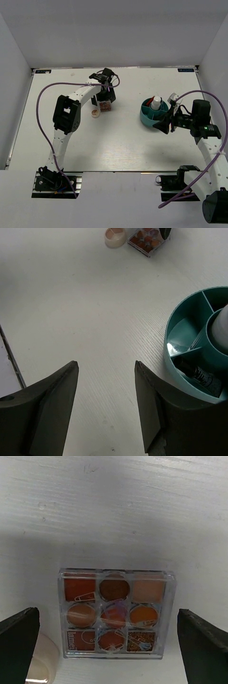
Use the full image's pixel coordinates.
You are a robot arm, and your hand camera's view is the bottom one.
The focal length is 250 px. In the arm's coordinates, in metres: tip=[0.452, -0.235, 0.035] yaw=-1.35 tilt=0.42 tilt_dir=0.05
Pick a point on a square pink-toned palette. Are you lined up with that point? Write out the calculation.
Square pink-toned palette: at (114, 614)
Going straight down, the gripper lands at: (106, 603)
Gap right in the picture: about 0.005 m
Gap up in the picture: about -0.009 m
Picture right, in the arm's axes = (cos(yaw), sin(yaw)) = (cos(-1.35), sin(-1.35)) = (0.219, -0.976)
Picture up, in the arm's axes = (-sin(yaw), cos(yaw)) = (0.976, 0.219)
Move = gap right * picture right + gap up * picture up = 0.005 * (0.219, -0.976) + (-0.009) * (0.976, 0.219) = (-0.008, -0.007) m
Target = tip + move = (0.452, -0.235) + (-0.008, -0.007) = (0.444, -0.242) m
Distance to move = sqrt((-0.008)^2 + (-0.007)^2) = 0.011 m
Lined up (within 0.02 m)? 0.011 < 0.02, so yes
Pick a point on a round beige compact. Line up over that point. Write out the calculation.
Round beige compact: at (39, 667)
Going straight down, the gripper lands at: (106, 603)
Gap right in the picture: about -0.047 m
Gap up in the picture: about -0.046 m
Picture right, in the arm's axes = (cos(yaw), sin(yaw)) = (cos(-1.35), sin(-1.35)) = (0.219, -0.976)
Picture up, in the arm's axes = (-sin(yaw), cos(yaw)) = (0.976, 0.219)
Move = gap right * picture right + gap up * picture up = -0.047 * (0.219, -0.976) + (-0.046) * (0.976, 0.219) = (-0.055, 0.036) m
Target = tip + move = (0.452, -0.235) + (-0.055, 0.036) = (0.397, -0.199) m
Distance to move = sqrt((-0.055)^2 + 0.036^2) = 0.066 m
Lined up before the move (within 0.02 m)? 0.066 >= 0.02, so no
